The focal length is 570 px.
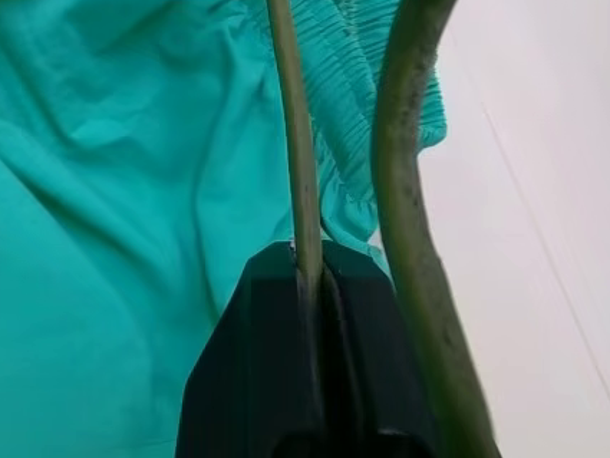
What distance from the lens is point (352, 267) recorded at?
77mm

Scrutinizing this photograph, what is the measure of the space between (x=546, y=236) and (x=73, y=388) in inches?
9.82

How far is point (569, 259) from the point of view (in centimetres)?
31.0

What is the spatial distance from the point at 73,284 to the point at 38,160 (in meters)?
0.036

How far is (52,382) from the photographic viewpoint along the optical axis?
0.135 m

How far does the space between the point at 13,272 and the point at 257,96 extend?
85 millimetres

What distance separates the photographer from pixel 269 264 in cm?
8.0

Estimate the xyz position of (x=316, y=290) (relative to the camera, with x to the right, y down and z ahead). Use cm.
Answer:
(0.1, 0.8, 7.7)

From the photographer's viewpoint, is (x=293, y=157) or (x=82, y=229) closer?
(x=293, y=157)

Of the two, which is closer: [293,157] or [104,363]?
[293,157]

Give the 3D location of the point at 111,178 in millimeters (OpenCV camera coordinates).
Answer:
(-56, -14, 158)

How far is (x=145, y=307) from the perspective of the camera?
15.5 cm

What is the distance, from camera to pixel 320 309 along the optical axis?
7.5 cm

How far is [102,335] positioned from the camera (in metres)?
0.144

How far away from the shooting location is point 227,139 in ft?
0.550

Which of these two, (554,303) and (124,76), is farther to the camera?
(554,303)

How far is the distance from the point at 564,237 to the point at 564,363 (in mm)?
69
